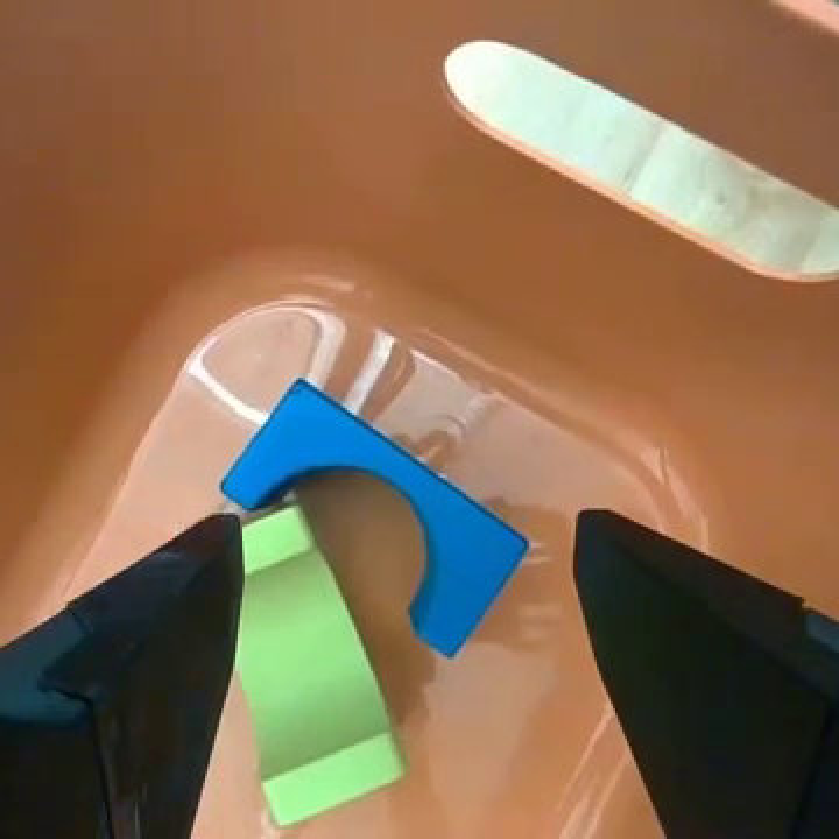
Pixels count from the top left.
Up or down, in the image from the gripper's camera, to point the fingers at the green block at (322,730)?
In image space, the end effector points at the green block at (322,730) after moving down.

Looking at the image, how far left or right of the fingertips is the green block at (322,730)?
The sideways correction needed to align the end effector with the green block at (322,730) is 0.6 inches left.

Is the separation between the blue arch at (313,439) and the tool tip below 4 inches? True or false?
True

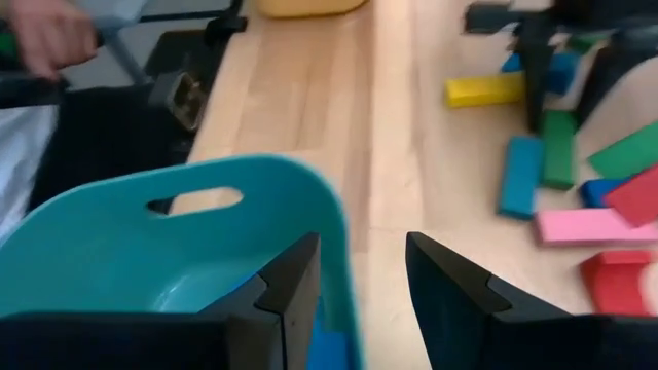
Looking at the image, how far left or right of the fingertips is the red block at (631,198)?
The sideways correction needed to align the end effector with the red block at (631,198) is 8.1 inches right.

Is the separation between the blue bar block at (524,159) and the tool tip below 18 inches? True or false?
True

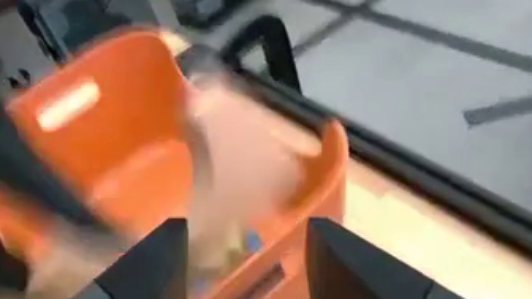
Looking at the image, how far left or right of the fingertips is the orange bin at (97,119)?
The sideways correction needed to align the end effector with the orange bin at (97,119) is 4.1 inches left.

